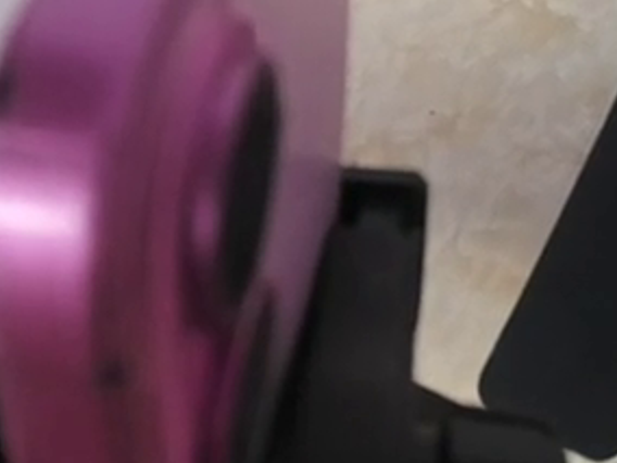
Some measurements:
| less depth (the point at (105, 188) vs the point at (609, 144)) | the point at (105, 188) |
| deeper object, the point at (518, 185) vs the point at (85, 218) | the point at (518, 185) |
| distance between the point at (518, 185) and the point at (459, 355) | 7 cm |
